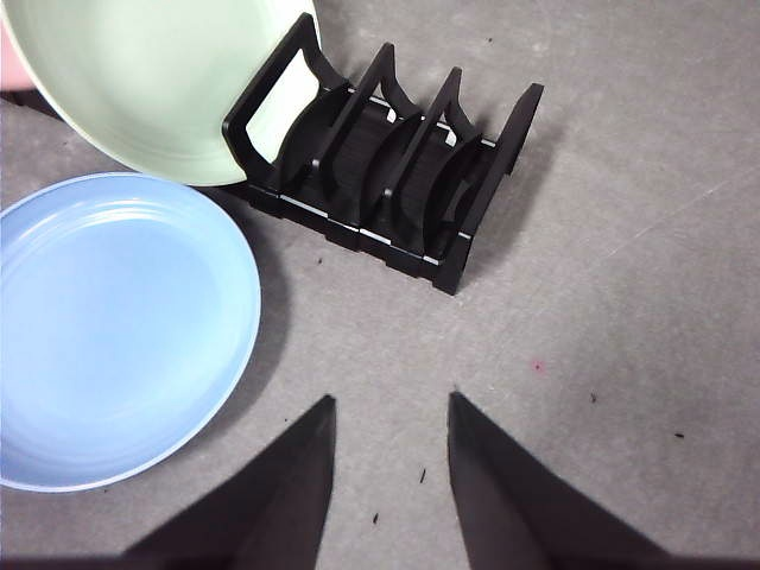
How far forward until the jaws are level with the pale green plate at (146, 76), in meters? approximately 0.260 meters
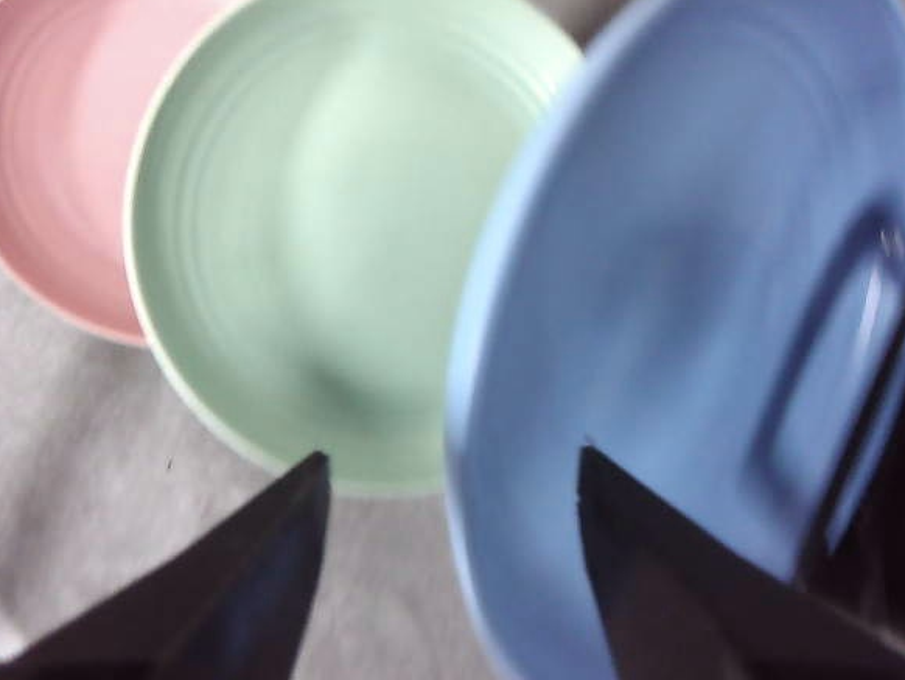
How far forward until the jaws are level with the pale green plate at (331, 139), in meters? approximately 0.185 meters
